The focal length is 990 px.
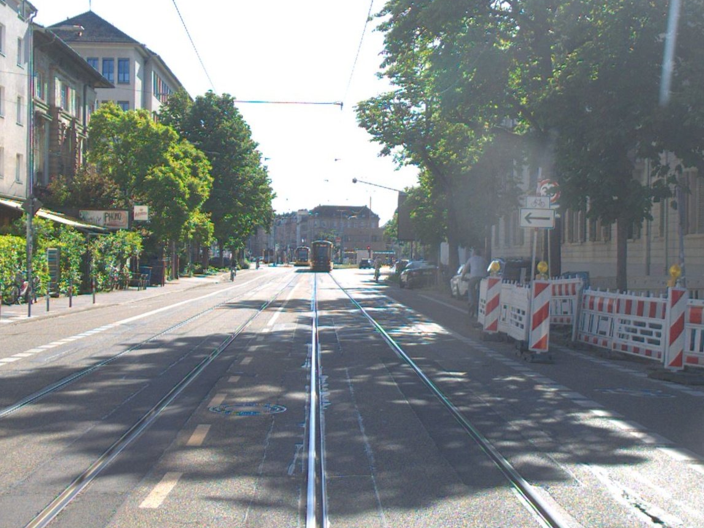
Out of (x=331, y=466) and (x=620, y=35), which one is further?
(x=620, y=35)

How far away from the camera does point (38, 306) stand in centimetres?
2946

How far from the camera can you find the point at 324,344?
17384 millimetres

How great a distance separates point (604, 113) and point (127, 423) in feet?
45.2

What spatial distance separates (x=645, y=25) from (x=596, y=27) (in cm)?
97

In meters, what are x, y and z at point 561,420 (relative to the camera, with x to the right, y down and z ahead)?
(2.01, 1.43, 9.53)

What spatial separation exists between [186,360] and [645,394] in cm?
663

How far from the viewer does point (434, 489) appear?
21.9ft

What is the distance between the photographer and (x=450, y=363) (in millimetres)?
14670

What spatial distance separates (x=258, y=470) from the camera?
7149mm

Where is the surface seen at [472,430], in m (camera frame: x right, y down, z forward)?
(1.11, 1.45, 9.09)

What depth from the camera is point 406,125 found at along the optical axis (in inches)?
1626

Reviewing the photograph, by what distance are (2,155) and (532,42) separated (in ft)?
102

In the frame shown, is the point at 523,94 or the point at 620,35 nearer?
the point at 620,35

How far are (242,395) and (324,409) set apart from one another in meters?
1.14

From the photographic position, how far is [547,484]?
22.7 feet

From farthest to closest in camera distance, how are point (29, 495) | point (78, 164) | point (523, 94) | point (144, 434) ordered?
point (78, 164) > point (523, 94) > point (144, 434) > point (29, 495)

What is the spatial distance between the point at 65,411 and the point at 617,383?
269 inches

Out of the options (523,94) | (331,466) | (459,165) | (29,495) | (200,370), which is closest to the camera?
(29,495)

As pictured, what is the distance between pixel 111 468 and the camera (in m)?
7.22

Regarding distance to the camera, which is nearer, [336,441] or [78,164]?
[336,441]

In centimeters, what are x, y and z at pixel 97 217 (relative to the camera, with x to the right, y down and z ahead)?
(-1368, -239, 5306)

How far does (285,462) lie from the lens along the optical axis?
24.5 feet
